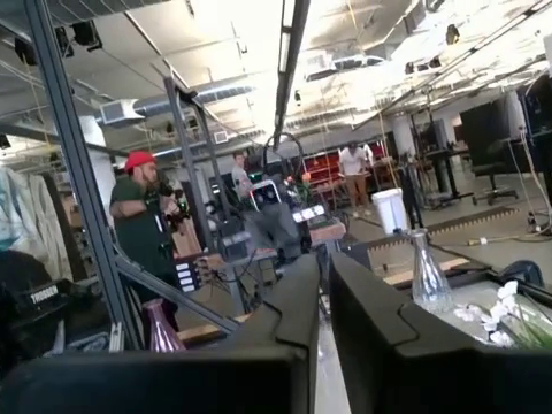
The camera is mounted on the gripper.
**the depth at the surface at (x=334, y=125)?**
414.5cm

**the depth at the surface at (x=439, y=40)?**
400.2cm

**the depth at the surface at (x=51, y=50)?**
72.1cm

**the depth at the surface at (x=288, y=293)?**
7.7cm

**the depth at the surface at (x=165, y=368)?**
3.6cm

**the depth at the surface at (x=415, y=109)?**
405.8cm

